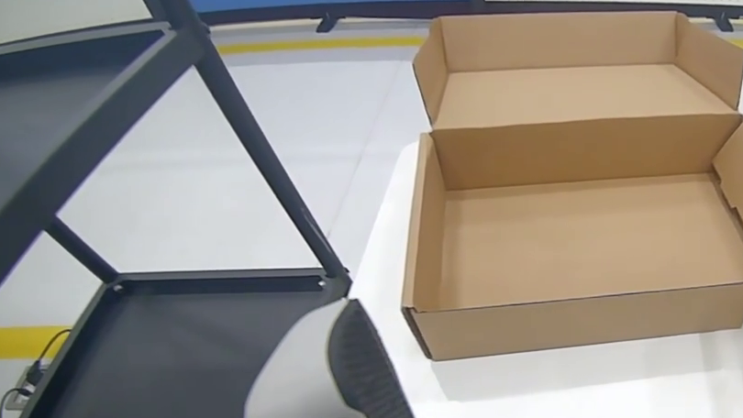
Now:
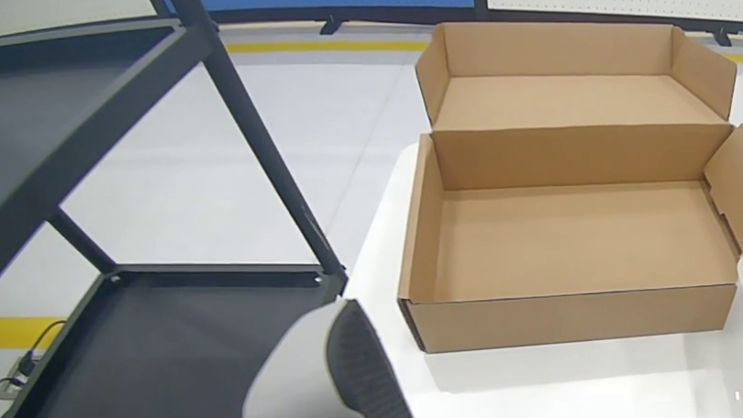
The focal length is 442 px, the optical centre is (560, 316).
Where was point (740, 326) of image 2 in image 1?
out of view
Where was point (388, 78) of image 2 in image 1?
[386, 74]
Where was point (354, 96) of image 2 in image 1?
[352, 94]
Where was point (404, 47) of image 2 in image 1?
[401, 42]
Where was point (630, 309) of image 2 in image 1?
[643, 310]
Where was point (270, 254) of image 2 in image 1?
[271, 259]
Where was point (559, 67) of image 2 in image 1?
[560, 58]
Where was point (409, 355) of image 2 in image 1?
[415, 362]
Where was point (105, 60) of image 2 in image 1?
[97, 67]
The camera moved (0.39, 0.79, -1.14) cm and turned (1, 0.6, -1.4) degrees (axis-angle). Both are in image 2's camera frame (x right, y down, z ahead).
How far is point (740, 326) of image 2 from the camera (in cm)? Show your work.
Match in image 1: out of view, so can't triangulate
Estimated depth: about 29.8 cm
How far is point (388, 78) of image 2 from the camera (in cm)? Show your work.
Match in image 1: (386, 74)
Lens distortion: small
Without the rotation = (386, 74) rotated by (-1, -0.6, 1.4) degrees = (388, 79)
Parallax in y = 79 - 78 = 1 px, too small to triangulate
Estimated depth: about 179.1 cm
